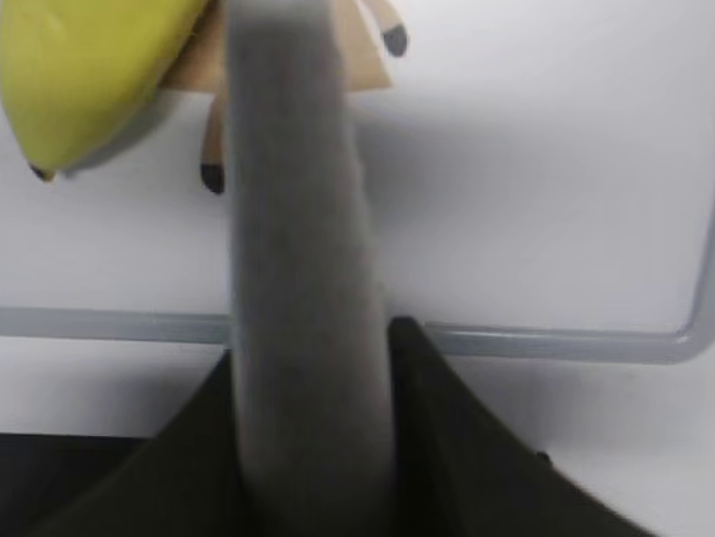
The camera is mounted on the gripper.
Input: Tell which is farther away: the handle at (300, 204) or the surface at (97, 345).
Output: The surface at (97, 345)
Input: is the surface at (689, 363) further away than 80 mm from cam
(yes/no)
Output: Yes
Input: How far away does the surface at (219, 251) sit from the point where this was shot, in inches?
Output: 6.4 in
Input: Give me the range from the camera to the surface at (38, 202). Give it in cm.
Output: 16.1 cm
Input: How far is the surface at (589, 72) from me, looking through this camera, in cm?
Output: 14.2 cm
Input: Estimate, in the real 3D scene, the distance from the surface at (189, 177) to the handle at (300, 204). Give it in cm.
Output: 7.1 cm
